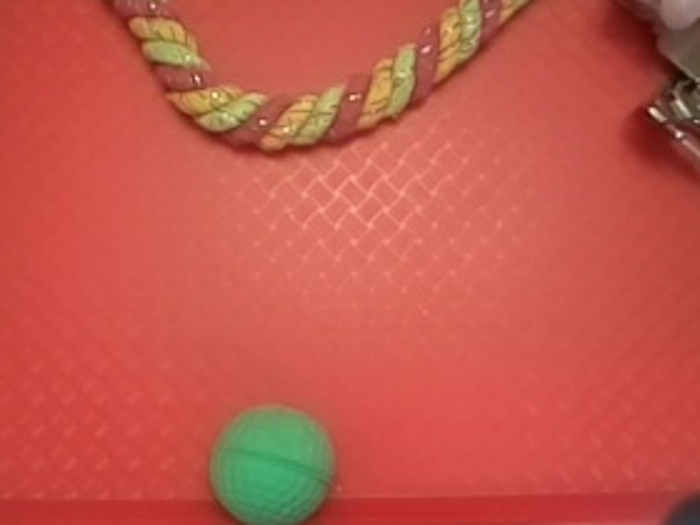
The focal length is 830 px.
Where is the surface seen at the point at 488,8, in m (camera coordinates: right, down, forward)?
(0.049, -0.090, 0.297)

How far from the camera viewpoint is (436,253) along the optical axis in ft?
0.981

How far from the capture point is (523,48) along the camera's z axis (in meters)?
0.312

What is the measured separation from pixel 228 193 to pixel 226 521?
11.5cm

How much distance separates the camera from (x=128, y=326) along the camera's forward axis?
0.291 meters

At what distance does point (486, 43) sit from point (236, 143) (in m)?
0.100

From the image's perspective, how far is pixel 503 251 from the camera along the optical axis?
0.984ft

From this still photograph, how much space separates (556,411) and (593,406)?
0.014 meters

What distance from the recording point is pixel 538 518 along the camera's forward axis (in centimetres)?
27.5

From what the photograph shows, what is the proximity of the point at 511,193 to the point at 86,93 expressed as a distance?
15.9 cm

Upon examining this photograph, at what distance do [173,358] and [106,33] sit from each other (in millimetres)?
123

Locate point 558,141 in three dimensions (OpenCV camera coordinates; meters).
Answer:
(0.077, -0.045, 0.307)

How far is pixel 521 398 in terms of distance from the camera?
11.51 inches

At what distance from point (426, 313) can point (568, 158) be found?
7.8 centimetres

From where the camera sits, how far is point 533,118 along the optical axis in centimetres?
30.8

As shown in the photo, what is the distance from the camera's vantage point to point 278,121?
297 millimetres

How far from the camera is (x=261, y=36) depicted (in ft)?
1.018

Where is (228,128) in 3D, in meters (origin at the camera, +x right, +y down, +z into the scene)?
(-0.043, -0.048, 0.298)
